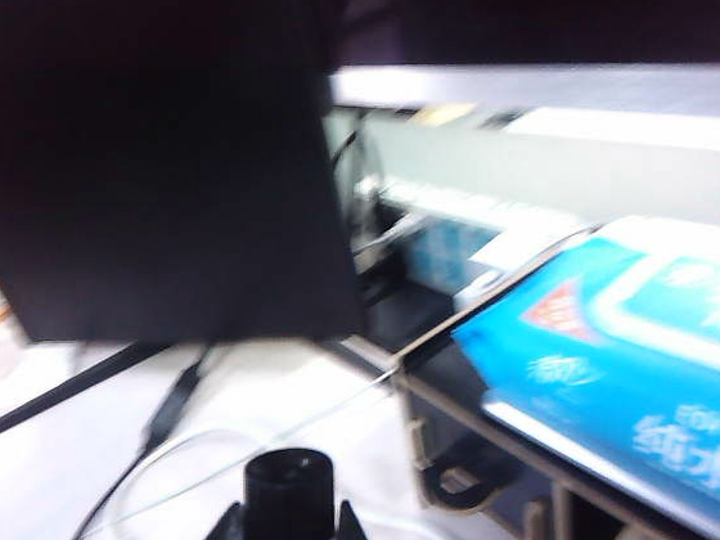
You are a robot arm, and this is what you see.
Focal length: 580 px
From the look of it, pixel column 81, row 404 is 0.56 m from the camera.
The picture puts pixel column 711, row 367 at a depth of 0.21 m.
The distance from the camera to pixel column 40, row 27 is 0.39 m.
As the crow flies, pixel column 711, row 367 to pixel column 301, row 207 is 0.28 m.
